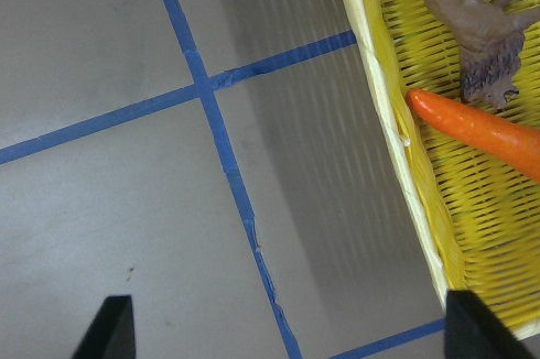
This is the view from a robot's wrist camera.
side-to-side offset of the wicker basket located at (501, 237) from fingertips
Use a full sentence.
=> The side-to-side move that centers the gripper on the wicker basket located at (501, 237) is 0.170 metres right.
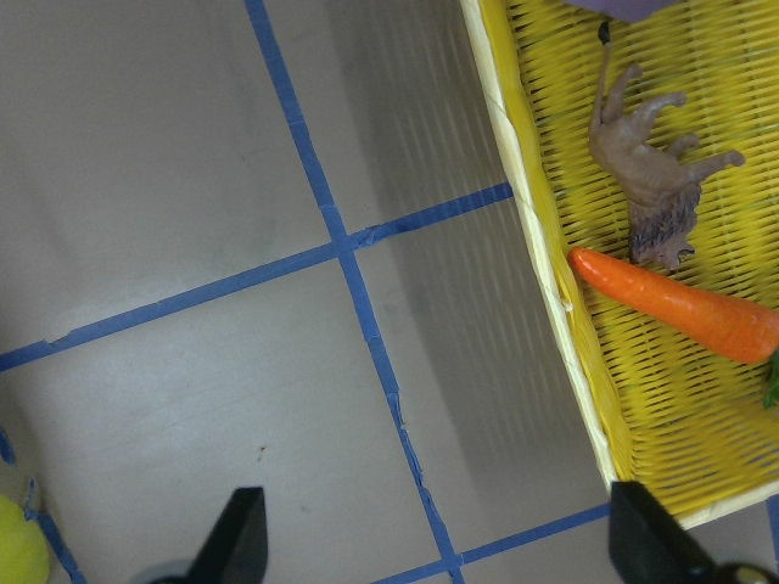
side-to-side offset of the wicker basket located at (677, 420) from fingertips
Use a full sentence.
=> The side-to-side move that centers the gripper on the wicker basket located at (677, 420) is 0.172 metres right.
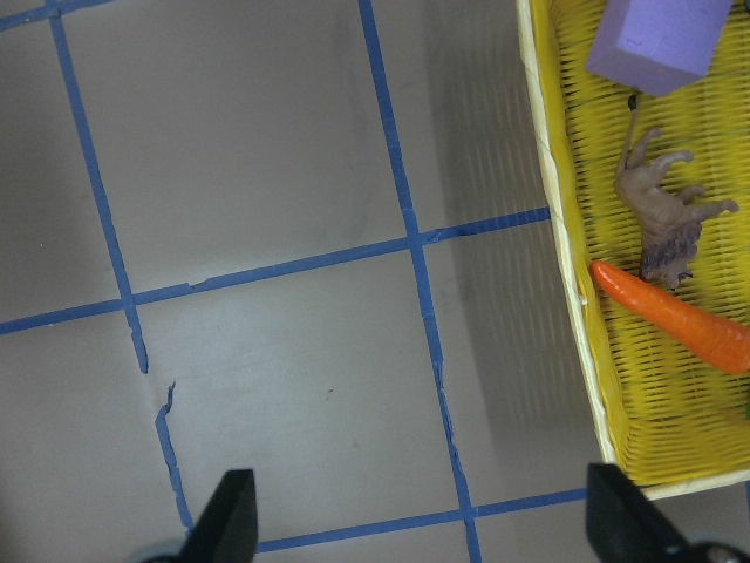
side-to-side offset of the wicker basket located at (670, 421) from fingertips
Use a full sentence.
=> The side-to-side move that centers the gripper on the wicker basket located at (670, 421) is 0.214 metres right.
